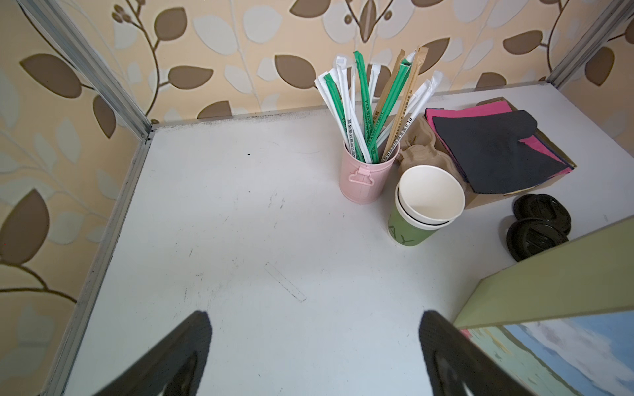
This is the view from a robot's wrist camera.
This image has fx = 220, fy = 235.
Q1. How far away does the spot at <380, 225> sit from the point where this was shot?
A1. ~42.2 cm

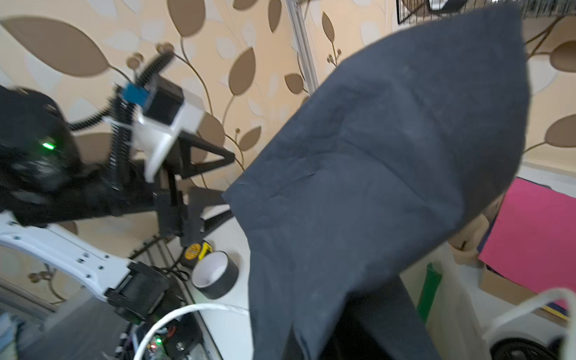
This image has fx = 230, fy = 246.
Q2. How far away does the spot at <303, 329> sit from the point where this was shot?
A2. ~7.5 cm

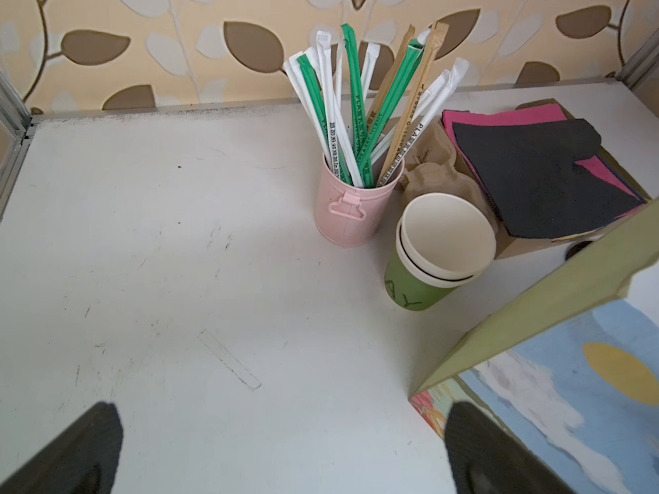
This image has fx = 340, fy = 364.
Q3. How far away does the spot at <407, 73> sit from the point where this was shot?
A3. ~34.4 cm

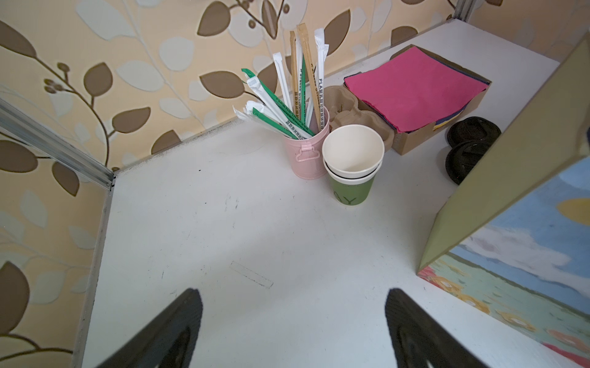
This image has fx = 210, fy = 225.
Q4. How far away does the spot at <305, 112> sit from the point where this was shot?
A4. ~39.8 cm

